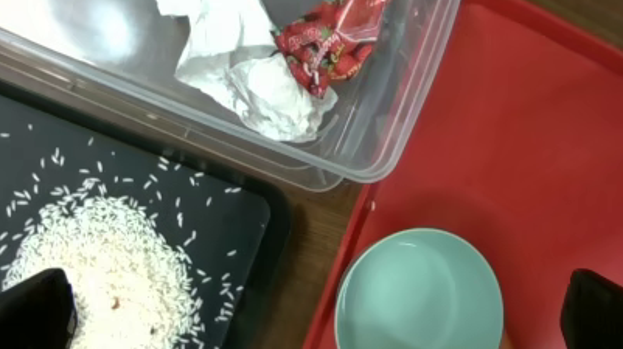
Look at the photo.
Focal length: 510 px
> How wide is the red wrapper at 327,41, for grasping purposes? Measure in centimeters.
Close to 4.9cm.
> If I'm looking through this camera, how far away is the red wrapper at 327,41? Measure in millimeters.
Roughly 355mm.
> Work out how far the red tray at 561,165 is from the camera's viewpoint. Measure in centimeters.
Approximately 41.8cm.
